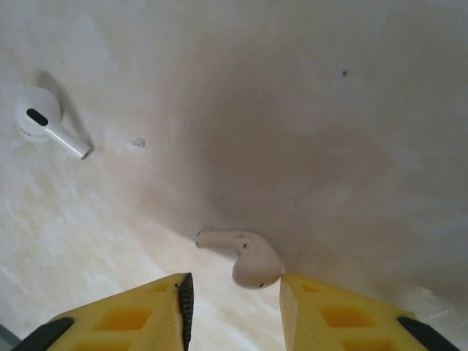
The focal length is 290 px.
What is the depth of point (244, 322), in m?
0.11
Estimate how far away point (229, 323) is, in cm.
11.5
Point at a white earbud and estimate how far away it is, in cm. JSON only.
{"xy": [257, 268], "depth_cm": 8.9}
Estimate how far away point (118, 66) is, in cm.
10.0
